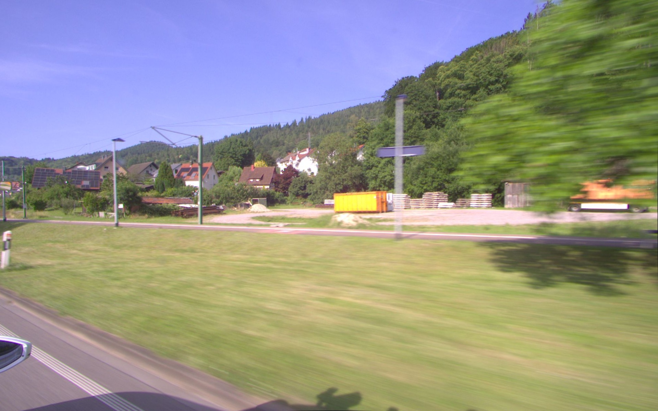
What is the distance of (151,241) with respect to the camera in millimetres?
14830

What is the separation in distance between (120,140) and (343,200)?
2942cm

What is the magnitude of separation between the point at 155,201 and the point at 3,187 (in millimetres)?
25840

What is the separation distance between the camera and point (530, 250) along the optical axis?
9.08 metres

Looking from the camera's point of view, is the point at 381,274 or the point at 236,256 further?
the point at 236,256

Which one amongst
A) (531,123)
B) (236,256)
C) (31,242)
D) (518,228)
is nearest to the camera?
(531,123)

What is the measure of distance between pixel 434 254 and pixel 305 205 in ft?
228

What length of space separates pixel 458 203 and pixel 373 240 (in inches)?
1795

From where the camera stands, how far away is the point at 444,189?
62.1 meters

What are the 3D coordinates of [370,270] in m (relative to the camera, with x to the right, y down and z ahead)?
(1.05, 1.47, 8.68)

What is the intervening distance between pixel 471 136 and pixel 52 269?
1009 cm

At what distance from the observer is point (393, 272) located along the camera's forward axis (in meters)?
8.58

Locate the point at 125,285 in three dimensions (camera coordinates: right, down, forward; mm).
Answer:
(-3935, 1374, 6500)

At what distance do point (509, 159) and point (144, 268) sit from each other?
8.65 meters

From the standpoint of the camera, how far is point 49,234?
62.4 feet

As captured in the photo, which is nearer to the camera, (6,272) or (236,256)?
(6,272)

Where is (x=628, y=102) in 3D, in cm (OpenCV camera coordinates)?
(402, -141, 452)

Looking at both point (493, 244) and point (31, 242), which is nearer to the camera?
point (493, 244)

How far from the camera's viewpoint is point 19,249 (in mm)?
14297

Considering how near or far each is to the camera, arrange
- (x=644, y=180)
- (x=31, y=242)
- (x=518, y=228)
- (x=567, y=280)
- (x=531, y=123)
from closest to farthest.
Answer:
1. (x=644, y=180)
2. (x=531, y=123)
3. (x=567, y=280)
4. (x=31, y=242)
5. (x=518, y=228)

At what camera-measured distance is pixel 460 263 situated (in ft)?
29.8

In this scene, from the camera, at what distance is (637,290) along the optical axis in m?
6.74

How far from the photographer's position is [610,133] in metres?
4.82
